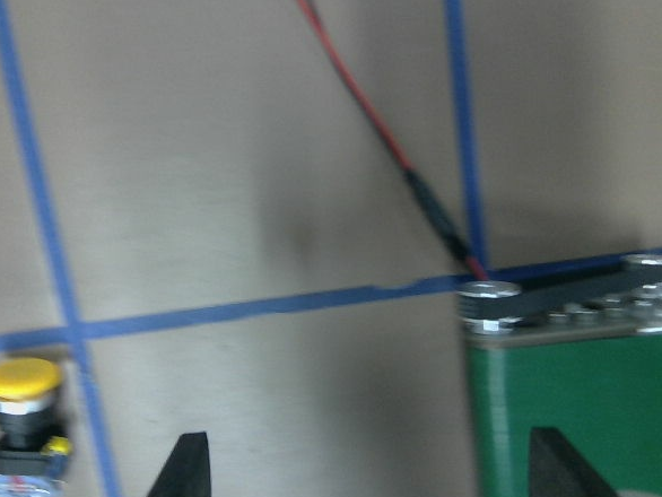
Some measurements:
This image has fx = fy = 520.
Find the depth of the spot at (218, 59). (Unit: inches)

11.2 in

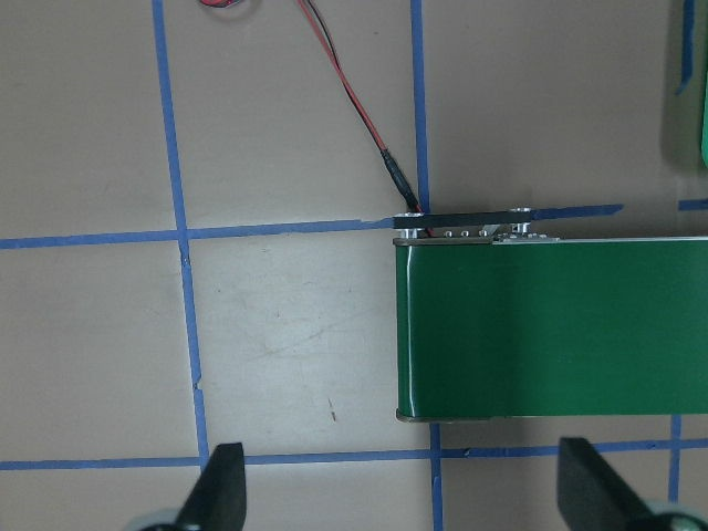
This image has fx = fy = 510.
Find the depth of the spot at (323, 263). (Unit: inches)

19.8 in

